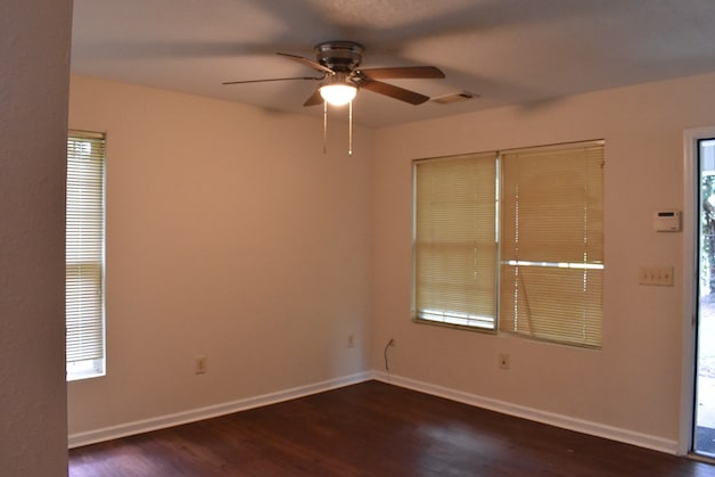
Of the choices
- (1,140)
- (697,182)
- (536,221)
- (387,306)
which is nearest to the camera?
(1,140)

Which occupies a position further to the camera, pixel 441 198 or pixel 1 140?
pixel 441 198

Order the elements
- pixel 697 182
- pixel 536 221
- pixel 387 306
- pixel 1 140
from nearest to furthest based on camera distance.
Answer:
pixel 1 140, pixel 697 182, pixel 536 221, pixel 387 306

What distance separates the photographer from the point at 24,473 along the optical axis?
551 millimetres

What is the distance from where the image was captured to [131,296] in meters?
3.60

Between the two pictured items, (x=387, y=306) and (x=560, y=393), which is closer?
(x=560, y=393)

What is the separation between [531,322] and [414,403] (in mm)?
1174

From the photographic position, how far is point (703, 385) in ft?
13.6

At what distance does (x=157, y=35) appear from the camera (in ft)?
8.72

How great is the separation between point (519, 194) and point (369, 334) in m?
2.01

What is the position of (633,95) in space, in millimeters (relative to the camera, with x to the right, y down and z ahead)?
(1870, -972, 3537)

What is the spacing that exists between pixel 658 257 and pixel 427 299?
1.97m

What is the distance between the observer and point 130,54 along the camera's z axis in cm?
296

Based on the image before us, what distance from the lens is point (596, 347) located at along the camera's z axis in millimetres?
3726

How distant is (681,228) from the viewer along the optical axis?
3.34 m

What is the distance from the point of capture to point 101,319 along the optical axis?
3.50 m

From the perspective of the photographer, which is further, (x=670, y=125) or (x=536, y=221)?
(x=536, y=221)

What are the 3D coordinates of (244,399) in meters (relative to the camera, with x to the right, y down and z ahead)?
(-0.91, 1.28, 4.18)

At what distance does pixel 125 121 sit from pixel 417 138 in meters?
2.47

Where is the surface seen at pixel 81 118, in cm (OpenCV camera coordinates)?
(-179, -78, 338)

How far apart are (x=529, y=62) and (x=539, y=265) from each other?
1.64 meters

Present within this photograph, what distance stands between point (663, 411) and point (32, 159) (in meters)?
3.89

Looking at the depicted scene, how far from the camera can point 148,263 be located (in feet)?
12.1
